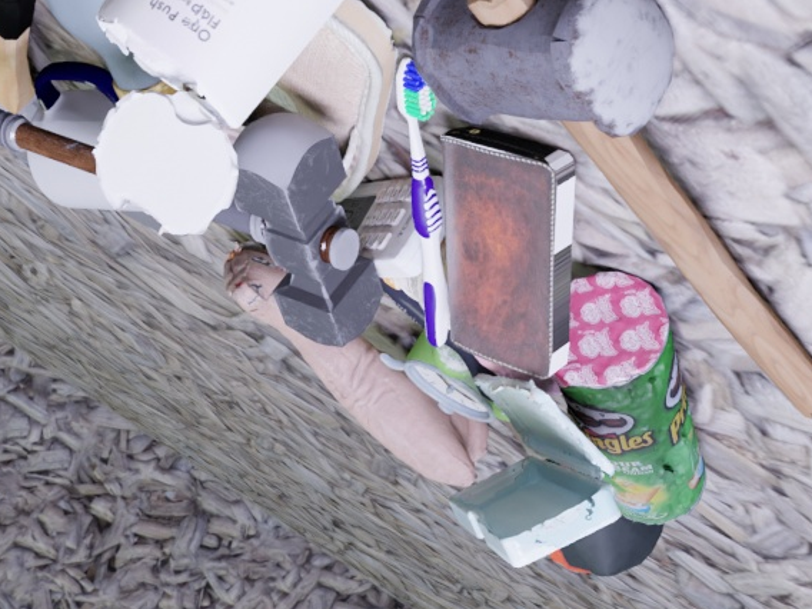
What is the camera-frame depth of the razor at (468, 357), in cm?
88.9
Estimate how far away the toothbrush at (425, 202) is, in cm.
69.3
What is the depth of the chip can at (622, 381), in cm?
79.8
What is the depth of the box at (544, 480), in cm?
77.1
